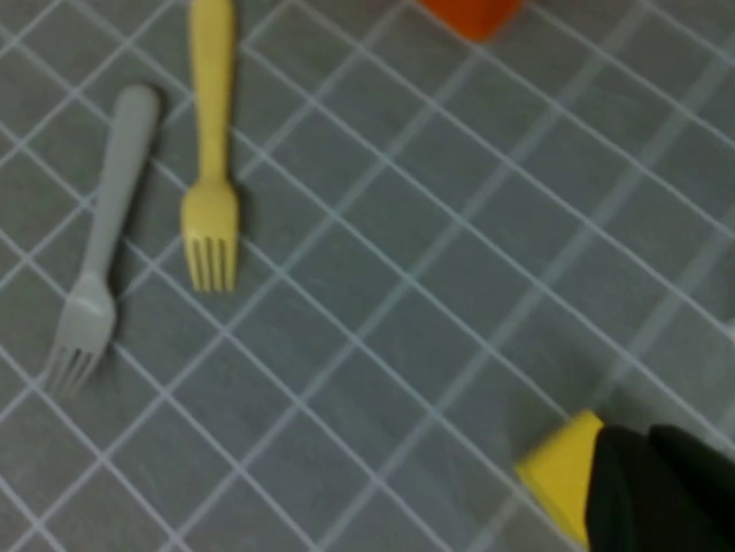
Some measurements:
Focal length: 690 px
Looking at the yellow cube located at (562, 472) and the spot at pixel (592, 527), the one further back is the yellow cube located at (562, 472).
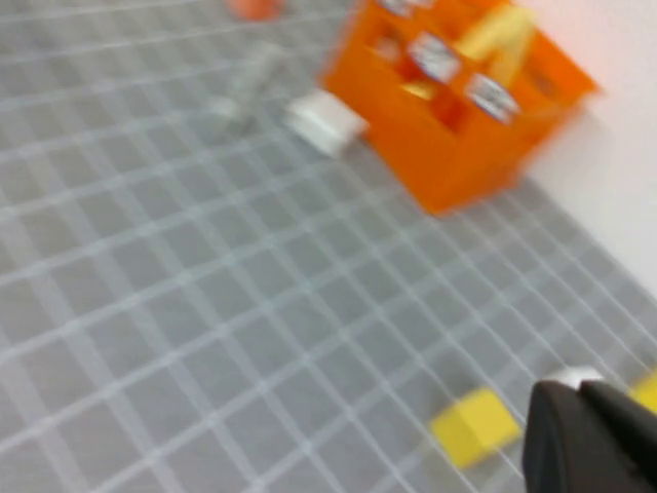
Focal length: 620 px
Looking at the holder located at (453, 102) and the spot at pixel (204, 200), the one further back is the holder located at (453, 102).
